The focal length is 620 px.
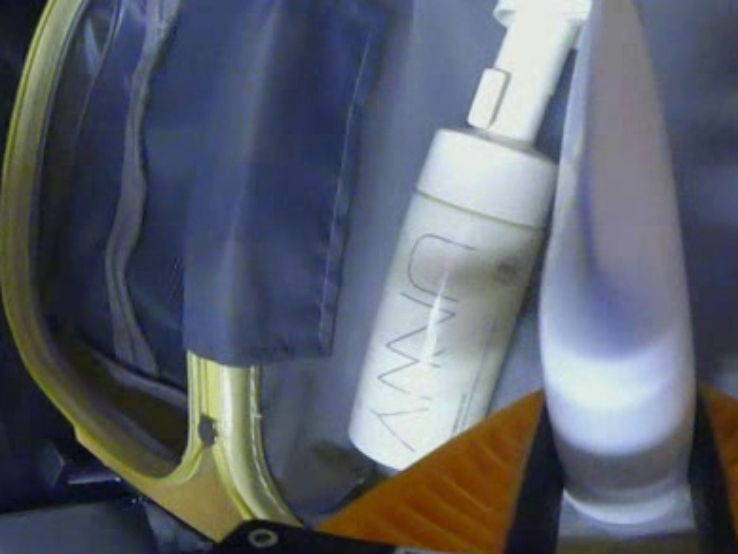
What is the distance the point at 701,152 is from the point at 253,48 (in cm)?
16.2

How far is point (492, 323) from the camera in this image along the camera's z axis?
0.189m

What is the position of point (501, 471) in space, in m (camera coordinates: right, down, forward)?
(0.023, 0.045, 0.118)

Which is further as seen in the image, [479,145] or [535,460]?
[479,145]

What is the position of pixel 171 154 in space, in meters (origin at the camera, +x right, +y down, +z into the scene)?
(-0.104, -0.062, 0.298)

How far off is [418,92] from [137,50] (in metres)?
0.195

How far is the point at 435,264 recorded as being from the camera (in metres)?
0.187

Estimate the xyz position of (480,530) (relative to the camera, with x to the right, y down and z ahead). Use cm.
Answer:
(1.4, 5.0, 9.8)

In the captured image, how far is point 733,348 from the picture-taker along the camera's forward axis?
0.171 m

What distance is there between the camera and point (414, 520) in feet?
0.339

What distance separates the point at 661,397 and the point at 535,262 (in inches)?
3.71

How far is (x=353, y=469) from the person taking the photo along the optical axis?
242 millimetres

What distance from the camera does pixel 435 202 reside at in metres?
0.187

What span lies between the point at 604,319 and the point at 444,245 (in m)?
0.091

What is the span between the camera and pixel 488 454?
0.124m

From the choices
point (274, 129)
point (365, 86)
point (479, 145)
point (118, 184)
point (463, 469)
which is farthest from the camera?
point (118, 184)

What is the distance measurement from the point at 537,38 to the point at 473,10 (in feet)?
0.189

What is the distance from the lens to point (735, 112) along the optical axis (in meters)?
0.163

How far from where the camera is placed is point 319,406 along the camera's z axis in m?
0.247

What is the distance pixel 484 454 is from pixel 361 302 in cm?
12.5

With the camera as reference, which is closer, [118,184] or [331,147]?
[331,147]

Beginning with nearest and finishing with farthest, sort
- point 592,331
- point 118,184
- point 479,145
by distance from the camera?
point 592,331 < point 479,145 < point 118,184

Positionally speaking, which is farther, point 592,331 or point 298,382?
point 298,382
